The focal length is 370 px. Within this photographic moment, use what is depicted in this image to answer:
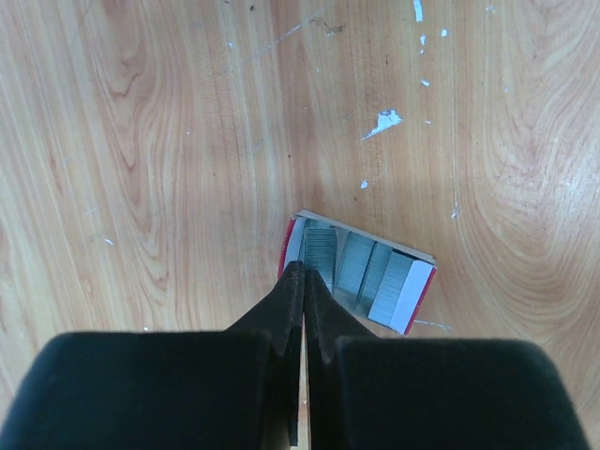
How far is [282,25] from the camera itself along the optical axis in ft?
0.515

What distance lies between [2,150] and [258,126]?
20.6 cm

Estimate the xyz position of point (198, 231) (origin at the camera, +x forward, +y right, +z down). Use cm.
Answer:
(20.8, -6.1, 0.2)

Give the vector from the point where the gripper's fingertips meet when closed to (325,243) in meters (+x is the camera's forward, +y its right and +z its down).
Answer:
(0.009, 0.009, -0.012)

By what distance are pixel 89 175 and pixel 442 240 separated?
0.211 meters

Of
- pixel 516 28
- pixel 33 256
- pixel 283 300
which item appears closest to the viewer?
pixel 283 300

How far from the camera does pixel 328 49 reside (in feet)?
0.501

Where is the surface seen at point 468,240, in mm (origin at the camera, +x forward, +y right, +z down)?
(154, 68, 5)

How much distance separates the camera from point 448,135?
0.145m

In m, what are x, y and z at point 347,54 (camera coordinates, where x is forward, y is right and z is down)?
(0.151, 0.017, -0.072)

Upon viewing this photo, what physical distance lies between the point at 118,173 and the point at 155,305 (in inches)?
3.43

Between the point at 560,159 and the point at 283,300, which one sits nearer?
the point at 283,300

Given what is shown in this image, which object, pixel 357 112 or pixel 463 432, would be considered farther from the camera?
pixel 357 112

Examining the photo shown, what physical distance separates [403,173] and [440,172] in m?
0.015

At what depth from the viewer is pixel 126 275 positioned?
0.243 metres

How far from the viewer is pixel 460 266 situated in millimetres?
158

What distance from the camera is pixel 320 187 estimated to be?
17.2 centimetres

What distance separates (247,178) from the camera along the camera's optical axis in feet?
0.610

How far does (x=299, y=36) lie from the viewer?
156 mm

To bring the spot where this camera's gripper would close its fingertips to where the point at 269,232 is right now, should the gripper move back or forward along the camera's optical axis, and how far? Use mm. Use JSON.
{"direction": "forward", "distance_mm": 41}

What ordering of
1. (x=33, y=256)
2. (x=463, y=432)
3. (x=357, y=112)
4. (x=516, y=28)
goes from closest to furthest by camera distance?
(x=463, y=432) → (x=516, y=28) → (x=357, y=112) → (x=33, y=256)

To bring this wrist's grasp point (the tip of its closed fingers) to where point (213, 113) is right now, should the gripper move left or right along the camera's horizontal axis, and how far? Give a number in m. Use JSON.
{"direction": "left", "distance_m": 0.045}

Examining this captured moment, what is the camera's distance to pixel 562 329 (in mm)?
149

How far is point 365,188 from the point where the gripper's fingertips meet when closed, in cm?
4.8

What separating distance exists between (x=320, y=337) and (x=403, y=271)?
9.1cm

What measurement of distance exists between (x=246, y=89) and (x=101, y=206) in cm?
13.0

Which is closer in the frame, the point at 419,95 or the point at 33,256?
the point at 419,95
